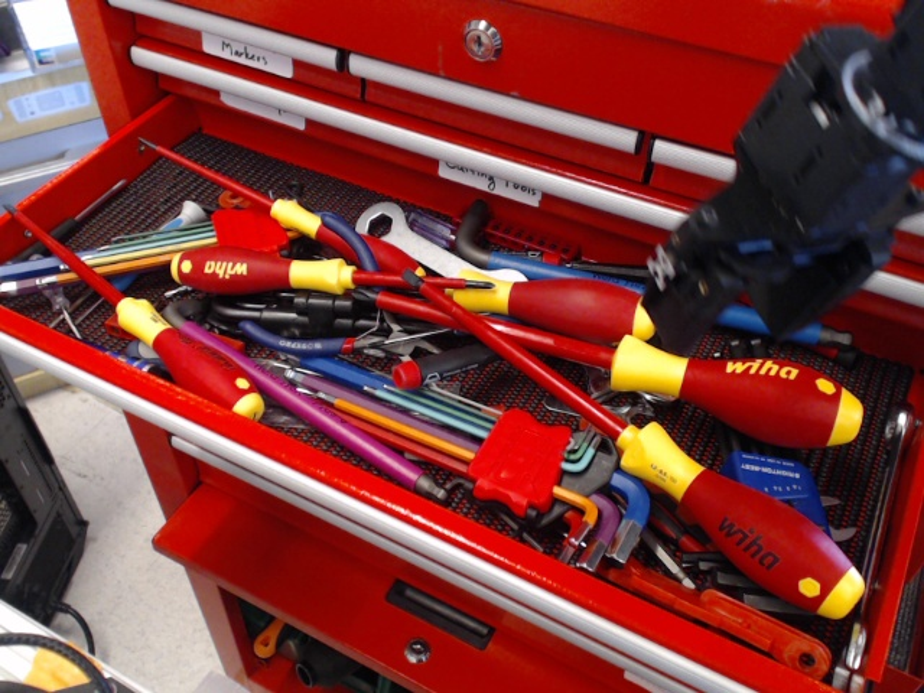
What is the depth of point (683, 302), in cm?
29.7
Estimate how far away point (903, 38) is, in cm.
24.0
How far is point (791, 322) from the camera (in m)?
0.343
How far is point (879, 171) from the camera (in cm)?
25.7
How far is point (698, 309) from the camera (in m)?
0.292
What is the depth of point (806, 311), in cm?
33.5
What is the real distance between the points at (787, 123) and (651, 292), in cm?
7.5
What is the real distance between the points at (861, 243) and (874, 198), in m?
0.045
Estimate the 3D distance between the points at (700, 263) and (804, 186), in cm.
3.9
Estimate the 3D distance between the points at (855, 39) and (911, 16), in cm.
3.4
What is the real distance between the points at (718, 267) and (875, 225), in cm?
5.8
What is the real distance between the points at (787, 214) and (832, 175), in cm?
2.2
